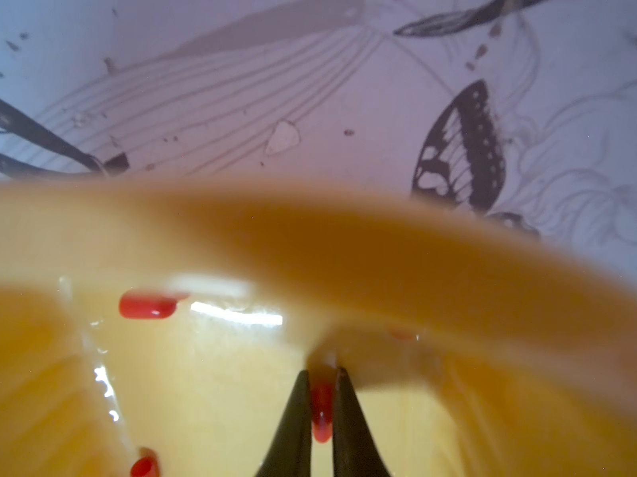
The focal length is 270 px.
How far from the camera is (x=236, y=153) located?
7.9cm

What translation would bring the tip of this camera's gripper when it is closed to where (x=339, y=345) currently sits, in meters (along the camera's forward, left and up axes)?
(0.001, -0.006, 0.014)

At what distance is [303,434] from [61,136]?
11.0 cm

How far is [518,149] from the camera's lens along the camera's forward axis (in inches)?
2.71

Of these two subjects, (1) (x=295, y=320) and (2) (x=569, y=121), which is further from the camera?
(1) (x=295, y=320)

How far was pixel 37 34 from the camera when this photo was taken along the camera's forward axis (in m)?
0.08

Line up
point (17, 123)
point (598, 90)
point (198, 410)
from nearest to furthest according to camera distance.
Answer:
point (598, 90)
point (17, 123)
point (198, 410)

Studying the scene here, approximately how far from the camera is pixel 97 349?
111mm

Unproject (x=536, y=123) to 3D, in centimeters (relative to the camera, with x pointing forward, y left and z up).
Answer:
(6.6, -5.4, 2.7)

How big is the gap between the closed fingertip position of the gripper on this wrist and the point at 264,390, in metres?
0.03

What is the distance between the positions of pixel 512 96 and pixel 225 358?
0.389ft

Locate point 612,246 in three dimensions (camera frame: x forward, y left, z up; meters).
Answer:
(0.073, -0.081, -0.002)

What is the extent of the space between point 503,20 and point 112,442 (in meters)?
0.20

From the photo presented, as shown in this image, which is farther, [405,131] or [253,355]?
[253,355]

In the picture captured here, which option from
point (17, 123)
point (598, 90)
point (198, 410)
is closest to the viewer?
point (598, 90)

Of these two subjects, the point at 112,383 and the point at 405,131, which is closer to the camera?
the point at 405,131

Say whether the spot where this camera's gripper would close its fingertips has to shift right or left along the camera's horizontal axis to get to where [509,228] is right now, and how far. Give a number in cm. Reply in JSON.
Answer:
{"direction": "right", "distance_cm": 5.3}

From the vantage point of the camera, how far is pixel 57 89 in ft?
0.27

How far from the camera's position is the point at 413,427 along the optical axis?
0.342 ft

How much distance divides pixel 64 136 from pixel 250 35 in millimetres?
68

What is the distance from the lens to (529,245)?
3.02 inches

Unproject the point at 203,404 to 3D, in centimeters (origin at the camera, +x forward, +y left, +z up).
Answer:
(11.2, 4.8, -6.4)

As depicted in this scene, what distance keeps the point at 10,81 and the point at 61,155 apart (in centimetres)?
2.3

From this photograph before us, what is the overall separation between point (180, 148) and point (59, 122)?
0.04 m

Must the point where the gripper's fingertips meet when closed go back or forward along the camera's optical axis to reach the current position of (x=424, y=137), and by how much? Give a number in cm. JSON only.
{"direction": "back", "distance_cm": 2.5}

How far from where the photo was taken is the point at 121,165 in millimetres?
86

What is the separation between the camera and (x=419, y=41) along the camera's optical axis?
64mm
